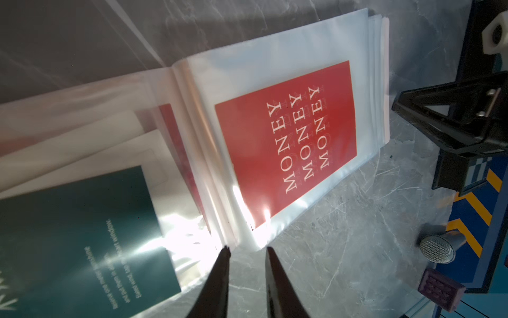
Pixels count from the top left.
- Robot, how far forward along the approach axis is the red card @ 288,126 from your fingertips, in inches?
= 2.9
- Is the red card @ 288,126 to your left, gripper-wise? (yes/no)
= no
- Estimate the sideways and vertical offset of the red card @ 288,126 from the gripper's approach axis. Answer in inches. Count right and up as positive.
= 1.3, 1.7
